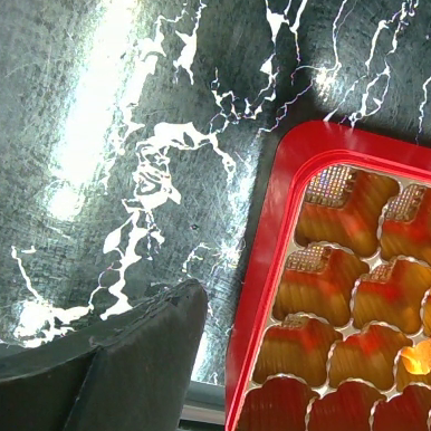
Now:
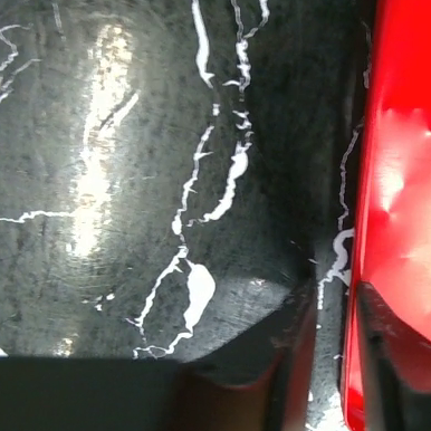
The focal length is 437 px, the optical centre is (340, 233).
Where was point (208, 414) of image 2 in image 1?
on the gripper
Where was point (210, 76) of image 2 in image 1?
out of view
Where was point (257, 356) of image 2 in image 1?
on the gripper
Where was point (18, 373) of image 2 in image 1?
on the gripper
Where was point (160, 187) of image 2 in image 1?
out of view
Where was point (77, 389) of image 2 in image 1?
on the gripper
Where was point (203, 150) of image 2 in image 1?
out of view
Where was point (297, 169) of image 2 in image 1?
out of view
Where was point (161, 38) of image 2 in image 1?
out of view
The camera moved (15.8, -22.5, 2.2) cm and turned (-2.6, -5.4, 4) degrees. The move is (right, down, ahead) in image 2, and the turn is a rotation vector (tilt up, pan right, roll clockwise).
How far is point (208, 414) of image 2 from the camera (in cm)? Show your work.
Match in image 1: it moves with the camera, so can't triangulate
Depth by eye ≈ 4.1 cm
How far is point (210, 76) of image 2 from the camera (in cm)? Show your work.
Match in image 1: out of view, so can't triangulate
Depth by eye ≈ 11.3 cm
